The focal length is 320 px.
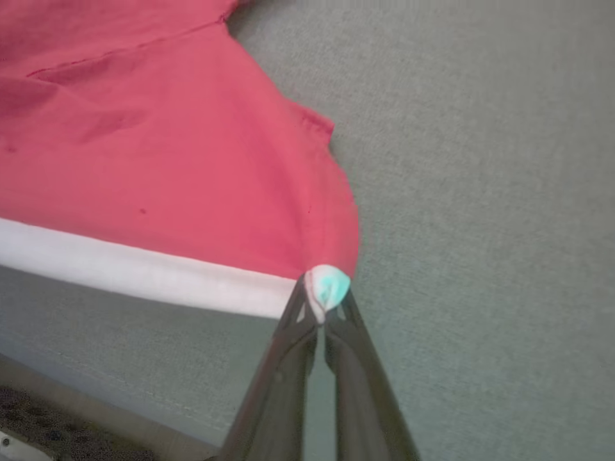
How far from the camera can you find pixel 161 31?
9.25 inches

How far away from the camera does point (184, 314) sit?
19.5 cm

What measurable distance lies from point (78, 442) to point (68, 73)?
0.244 meters

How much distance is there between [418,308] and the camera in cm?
19.5

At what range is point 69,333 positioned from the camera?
19.6 cm

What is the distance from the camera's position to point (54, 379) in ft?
0.640

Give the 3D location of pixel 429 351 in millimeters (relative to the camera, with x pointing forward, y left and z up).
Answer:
(189, -76, -75)

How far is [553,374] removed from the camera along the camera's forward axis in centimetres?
18.6

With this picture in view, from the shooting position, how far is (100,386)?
0.192 m

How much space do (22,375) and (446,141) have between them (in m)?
0.330

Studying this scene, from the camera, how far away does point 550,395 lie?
18.2 cm

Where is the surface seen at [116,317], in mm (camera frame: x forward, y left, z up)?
(196, 120, -54)

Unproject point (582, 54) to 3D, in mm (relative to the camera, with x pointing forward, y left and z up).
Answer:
(279, -247, 159)

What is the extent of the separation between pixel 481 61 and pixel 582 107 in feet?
0.301

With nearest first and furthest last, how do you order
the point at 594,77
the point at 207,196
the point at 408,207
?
1. the point at 207,196
2. the point at 408,207
3. the point at 594,77

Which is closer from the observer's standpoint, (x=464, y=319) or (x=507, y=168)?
(x=464, y=319)

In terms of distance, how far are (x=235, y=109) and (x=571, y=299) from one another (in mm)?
255

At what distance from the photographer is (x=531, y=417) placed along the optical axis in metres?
0.179

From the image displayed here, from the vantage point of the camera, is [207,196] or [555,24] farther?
[555,24]

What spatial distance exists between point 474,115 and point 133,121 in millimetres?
242

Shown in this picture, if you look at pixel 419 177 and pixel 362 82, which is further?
pixel 362 82

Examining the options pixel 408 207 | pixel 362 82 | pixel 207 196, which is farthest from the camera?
pixel 362 82

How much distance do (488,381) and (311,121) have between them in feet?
0.677
